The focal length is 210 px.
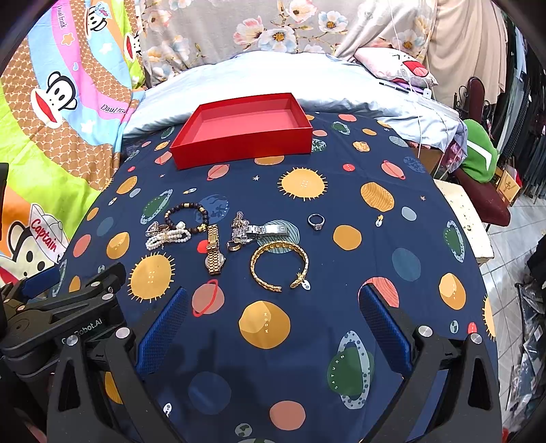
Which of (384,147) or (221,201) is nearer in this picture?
(221,201)

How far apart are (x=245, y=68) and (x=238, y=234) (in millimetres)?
999

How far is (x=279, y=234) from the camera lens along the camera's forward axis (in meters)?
0.244

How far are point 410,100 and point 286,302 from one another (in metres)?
0.816

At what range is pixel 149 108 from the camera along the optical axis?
1.789 feet

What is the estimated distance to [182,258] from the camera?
9.14 inches

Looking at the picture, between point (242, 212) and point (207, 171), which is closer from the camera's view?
point (242, 212)

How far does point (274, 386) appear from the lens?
144 millimetres

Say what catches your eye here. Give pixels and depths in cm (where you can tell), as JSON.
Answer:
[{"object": "small ring", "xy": [316, 221]}, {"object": "gold bangle", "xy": [278, 266]}, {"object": "gold watch", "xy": [215, 251], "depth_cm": 22.9}, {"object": "pearl bracelet", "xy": [167, 240]}, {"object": "tiled floor", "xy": [512, 245]}, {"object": "dark bead bracelet", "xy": [186, 205]}]

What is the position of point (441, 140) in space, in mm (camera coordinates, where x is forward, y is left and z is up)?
(483, -548, 293)

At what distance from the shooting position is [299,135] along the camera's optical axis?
1.025ft

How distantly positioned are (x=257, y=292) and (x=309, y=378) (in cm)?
9.8

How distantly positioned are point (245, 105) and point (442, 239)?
1.680ft

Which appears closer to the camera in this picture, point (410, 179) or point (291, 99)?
point (410, 179)

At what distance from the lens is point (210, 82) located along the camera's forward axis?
0.681 m

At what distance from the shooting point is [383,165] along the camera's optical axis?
0.323 metres

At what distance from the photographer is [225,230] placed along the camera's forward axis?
0.255 metres

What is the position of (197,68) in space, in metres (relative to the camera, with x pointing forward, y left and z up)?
(0.896, 0.443, 0.930)
